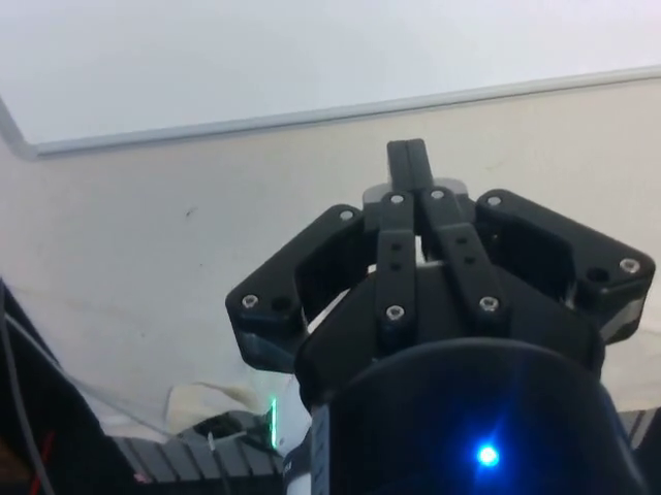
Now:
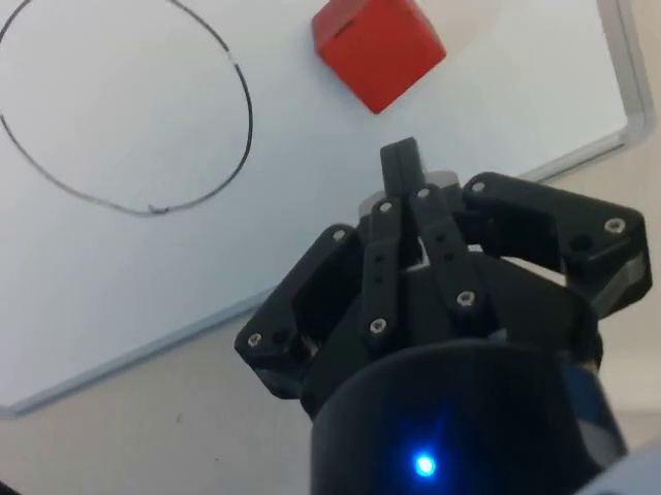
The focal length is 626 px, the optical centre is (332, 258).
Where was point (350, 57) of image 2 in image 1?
out of view
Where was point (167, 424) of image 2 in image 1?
[177, 214]
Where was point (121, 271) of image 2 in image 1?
[223, 37]
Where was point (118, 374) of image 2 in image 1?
[159, 146]
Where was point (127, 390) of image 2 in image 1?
[159, 166]
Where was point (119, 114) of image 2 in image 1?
out of view
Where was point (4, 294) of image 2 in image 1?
[94, 19]
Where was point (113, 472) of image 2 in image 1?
[94, 251]
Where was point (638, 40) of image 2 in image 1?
out of view
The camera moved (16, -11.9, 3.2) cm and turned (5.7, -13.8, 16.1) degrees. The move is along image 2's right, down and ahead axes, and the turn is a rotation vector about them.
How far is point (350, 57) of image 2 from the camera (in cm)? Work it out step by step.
Match in image 1: out of view, so can't triangulate
Estimated depth ≈ 32.3 cm
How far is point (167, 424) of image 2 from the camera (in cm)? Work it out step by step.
Match in image 1: (177, 214)
Lens distortion: small
Without the rotation = (177, 214) rotated by (-5.7, 13.8, -16.1) degrees = (332, 299)
Shift in x = 332 - 167 = 165 px
Pixels from centre = 332 - 332 = 0 px
Depth = (focal length * move right - pixels from centre * move ahead) / shift = (626 * 16 - 0 * 3.2) / 165 = (10016 - 0) / 165 = 10016 / 165 = 60.7 cm
